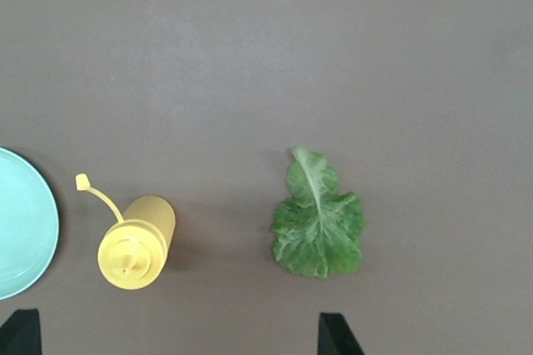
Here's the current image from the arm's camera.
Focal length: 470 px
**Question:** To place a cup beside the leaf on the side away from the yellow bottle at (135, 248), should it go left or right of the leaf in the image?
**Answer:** Right.

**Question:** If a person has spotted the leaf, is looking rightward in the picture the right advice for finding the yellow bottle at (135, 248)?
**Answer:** No.

